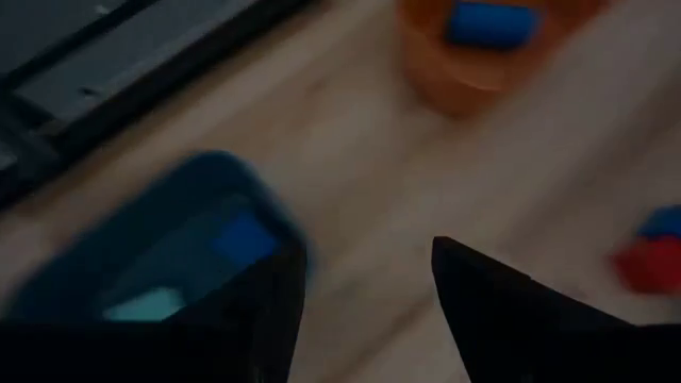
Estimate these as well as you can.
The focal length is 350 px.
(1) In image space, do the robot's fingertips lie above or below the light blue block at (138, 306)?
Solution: above
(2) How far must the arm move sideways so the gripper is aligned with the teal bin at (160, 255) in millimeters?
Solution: left 140mm
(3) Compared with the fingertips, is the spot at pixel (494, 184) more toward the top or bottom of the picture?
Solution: top
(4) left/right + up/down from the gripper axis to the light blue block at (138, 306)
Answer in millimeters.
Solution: left 150mm / down 95mm
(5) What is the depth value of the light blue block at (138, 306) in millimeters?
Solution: approximately 233mm
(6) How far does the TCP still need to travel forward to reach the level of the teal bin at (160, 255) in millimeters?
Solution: approximately 116mm
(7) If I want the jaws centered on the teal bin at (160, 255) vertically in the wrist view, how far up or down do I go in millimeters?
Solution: down 67mm
